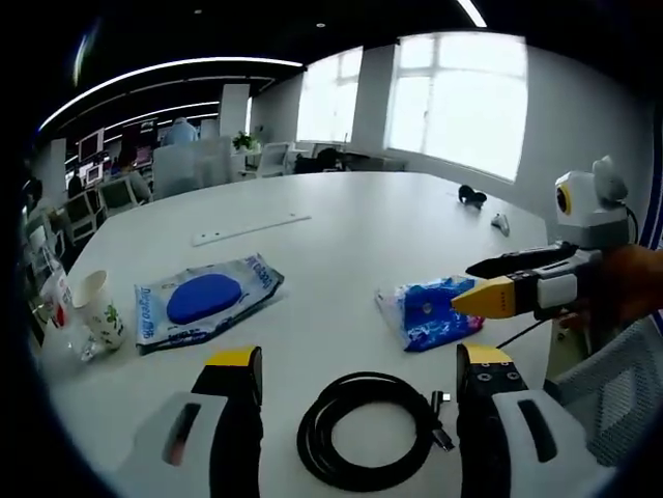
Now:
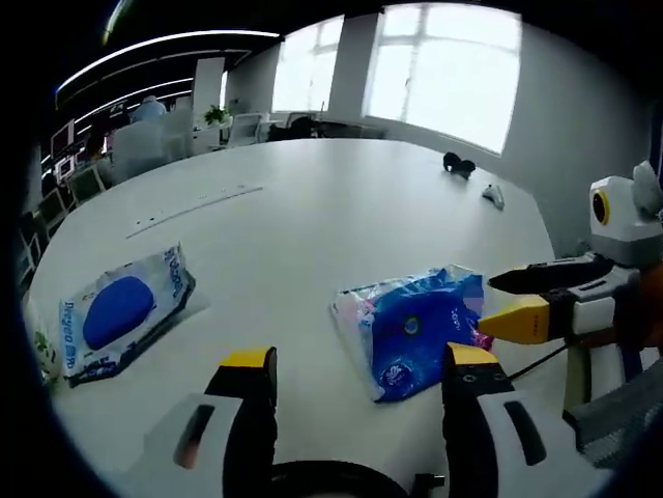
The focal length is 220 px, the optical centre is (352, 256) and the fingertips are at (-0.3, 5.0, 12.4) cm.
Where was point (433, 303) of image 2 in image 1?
[442, 296]
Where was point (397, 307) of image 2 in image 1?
[417, 296]
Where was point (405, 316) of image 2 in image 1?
[423, 302]
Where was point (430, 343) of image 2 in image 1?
[439, 320]
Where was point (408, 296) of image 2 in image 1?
[424, 289]
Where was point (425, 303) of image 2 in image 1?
[436, 295]
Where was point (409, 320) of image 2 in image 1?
[425, 304]
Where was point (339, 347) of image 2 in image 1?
[381, 320]
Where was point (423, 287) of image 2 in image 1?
[435, 286]
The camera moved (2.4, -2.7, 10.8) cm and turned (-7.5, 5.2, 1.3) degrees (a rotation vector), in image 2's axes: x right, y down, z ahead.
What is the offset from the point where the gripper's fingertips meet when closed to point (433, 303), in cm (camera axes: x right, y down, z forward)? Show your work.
Same point in image 1: (442, 296)
Lens distortion: small
Corrected for the turn = (442, 296) rotated by (7.5, -5.2, -1.3) degrees = (419, 264)
Parallax in y = 264 - 303 = -39 px
Pixels from centre = 264 - 256 = 8 px
Depth = (focal length * move down - pixels from centre * move ahead) / parallax = (220 * (-2.7) - 8 * 10.8) / (-39) = (-594 - 86.4) / (-39) = -680.4 / (-39) = 17.4 cm
Right of the camera ≈ 6.9 cm
Down from the camera ≈ 4.0 cm
From the fingertips = (right, down, depth) - fingertips = (6.9, 4.0, 17.4) - (-0.3, 5.0, 12.4) = (7.2, -1.0, 5.0) cm
Between the fingers? no
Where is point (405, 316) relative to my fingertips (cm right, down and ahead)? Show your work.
Same point in image 1: (423, 302)
Lens distortion: small
Corrected for the turn = (423, 302) rotated by (7.5, -5.2, -1.3) degrees = (401, 270)
Parallax in y = 270 - 316 = -46 px
Pixels from centre = 270 - 256 = 14 px
Depth = (focal length * move down - pixels from centre * move ahead) / parallax = (220 * (-2.7) - 14 * 10.8) / (-46) = (-594 - 151.2) / (-46) = -745.2 / (-46) = 16.2 cm
Right of the camera ≈ 4.1 cm
Down from the camera ≈ 4.7 cm
From the fingertips = (right, down, depth) - fingertips = (4.1, 4.7, 16.2) - (-0.3, 5.0, 12.4) = (4.4, -0.3, 3.8) cm
Between the fingers? no
